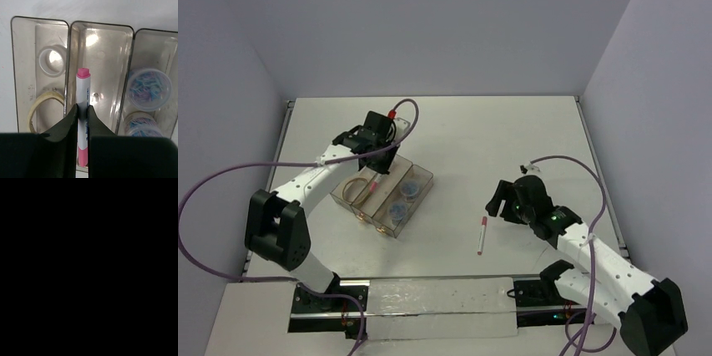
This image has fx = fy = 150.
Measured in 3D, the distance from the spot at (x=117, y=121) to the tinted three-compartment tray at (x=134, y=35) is 118mm.
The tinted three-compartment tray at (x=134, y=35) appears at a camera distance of 171mm.
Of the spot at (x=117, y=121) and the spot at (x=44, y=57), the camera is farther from the spot at (x=44, y=57).
